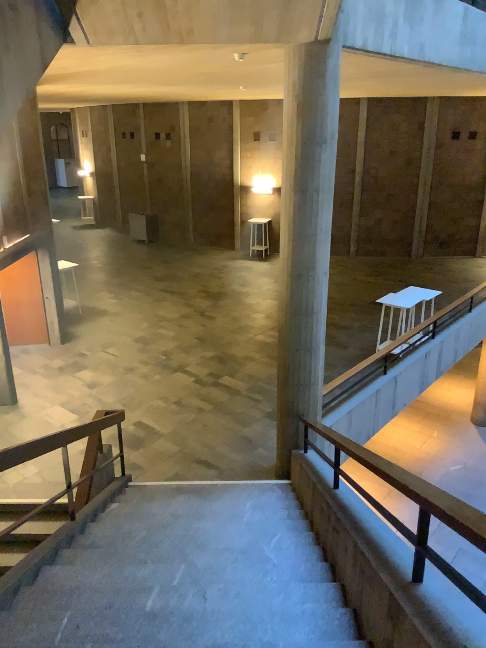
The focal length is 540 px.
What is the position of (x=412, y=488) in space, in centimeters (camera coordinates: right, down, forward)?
(66, 66, 206)

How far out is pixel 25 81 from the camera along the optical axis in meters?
3.89

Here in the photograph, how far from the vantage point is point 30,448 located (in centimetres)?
349

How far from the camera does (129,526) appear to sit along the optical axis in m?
4.49

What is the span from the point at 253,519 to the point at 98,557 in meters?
1.49

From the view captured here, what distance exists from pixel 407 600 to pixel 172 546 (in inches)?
91.6

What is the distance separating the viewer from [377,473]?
247 centimetres

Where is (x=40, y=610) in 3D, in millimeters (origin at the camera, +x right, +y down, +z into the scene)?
(-1093, 1590, 2910)

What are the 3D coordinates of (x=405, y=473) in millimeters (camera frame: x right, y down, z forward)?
(677, 650, 2227)

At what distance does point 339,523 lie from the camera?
3369 millimetres

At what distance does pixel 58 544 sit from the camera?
12.8 feet

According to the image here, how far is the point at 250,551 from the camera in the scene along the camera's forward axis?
3828 mm

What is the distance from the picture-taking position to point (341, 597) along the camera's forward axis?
9.92 ft

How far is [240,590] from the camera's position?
312 centimetres
